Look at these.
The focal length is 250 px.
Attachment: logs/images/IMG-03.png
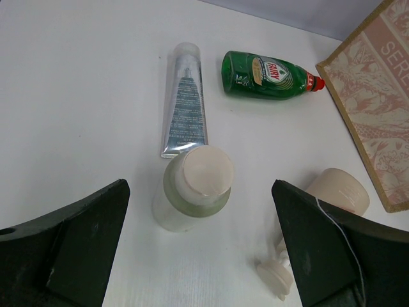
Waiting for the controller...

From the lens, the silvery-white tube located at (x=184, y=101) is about 0.393 metres away.
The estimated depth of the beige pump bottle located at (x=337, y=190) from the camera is 0.364 metres.
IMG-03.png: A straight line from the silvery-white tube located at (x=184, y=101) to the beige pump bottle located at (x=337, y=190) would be 0.268 metres long.
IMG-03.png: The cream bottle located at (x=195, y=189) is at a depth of 0.205 metres.
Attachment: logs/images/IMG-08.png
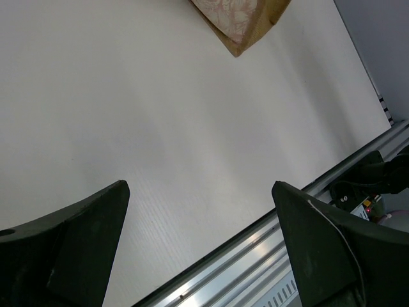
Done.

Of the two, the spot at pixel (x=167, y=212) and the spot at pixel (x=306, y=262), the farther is the spot at pixel (x=167, y=212).
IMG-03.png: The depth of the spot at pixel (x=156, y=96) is 0.411 metres.
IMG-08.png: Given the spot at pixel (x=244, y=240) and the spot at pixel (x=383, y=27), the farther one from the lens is the spot at pixel (x=383, y=27).
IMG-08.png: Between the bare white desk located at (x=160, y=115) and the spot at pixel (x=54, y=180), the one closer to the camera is the spot at pixel (x=54, y=180).
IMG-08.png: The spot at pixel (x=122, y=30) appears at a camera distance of 0.368 metres.
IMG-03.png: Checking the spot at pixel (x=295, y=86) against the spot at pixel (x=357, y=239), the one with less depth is the spot at pixel (x=357, y=239).
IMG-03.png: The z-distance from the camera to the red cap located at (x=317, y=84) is 0.479 metres.
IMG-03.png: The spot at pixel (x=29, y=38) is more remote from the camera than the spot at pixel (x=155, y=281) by 0.081 metres.
